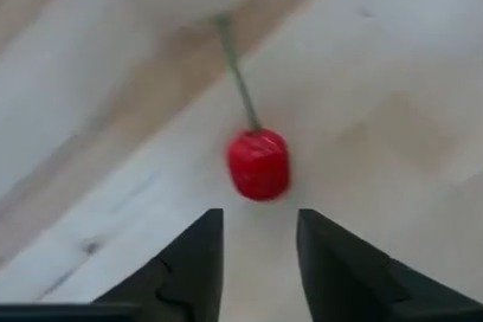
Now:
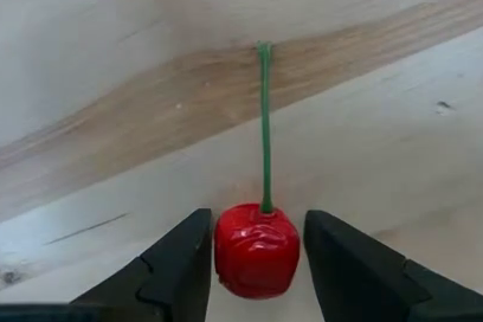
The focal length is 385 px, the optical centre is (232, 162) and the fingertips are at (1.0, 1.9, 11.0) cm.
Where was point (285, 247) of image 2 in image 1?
[276, 151]
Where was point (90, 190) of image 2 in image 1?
[130, 161]
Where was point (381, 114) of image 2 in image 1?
[322, 34]
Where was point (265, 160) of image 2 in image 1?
[246, 97]
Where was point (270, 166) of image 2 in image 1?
[251, 100]
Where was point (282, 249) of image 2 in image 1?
[274, 153]
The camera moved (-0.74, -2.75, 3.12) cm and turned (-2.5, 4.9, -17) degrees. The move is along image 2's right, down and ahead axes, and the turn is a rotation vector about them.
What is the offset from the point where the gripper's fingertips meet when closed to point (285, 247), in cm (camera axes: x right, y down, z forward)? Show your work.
Same point in image 1: (276, 151)
Lens distortion: small
Without the rotation = (276, 151) rotated by (2.5, -4.9, 17) degrees = (247, 143)
Disparity in y = 143 − 247 = -104 px
Pixels from centre = 143 − 162 = -19 px
Depth = (focal length × move down − pixels from centre × move ahead) / disparity = (385 × (-2.75) − (-19) × 3.12) / (-104) = (-1058.75 − (-59.28)) / (-104) = -999.47 / (-104) = 9.6 cm
Right of the camera = (x − centre x) × depth / focal length = (285 − 232) × 9.6 / 385 = 1.3 cm
Down from the camera = (y − centre y) × depth / focal length = (247 − 162) × 9.6 / 385 = 2.1 cm
Offset = (right, down, depth) − fingertips = (1.3, 2.1, 9.6) − (1.0, 1.9, 11.0) = (0.3, 0.2, -1.4) cm
Between the fingers? yes
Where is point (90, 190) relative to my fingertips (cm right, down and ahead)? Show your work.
Same point in image 1: (130, 161)
Lens distortion: small
Without the rotation = (130, 161) rotated by (2.5, -4.9, 17) degrees = (101, 109)
Disparity in y = 109 − 190 = -81 px
Pixels from centre = 109 − 162 = -53 px
Depth = (focal length × move down − pixels from centre × move ahead) / disparity = (385 × (-2.75) − (-53) × 3.12) / (-81) = (-1058.75 − (-165.36)) / (-81) = -893.39 / (-81) = 11.0 cm
Right of the camera = (x − centre x) × depth / focal length = (90 − 232) × 11.0 / 385 = -4.1 cm
Down from the camera = (y − centre y) × depth / focal length = (190 − 162) × 11.0 / 385 = 0.8 cm
Offset = (right, down, depth) − fingertips = (-4.1, 0.8, 11.0) − (1.0, 1.9, 11.0) = (-5.1, -1.1, 0.0) cm
Between the fingers? no
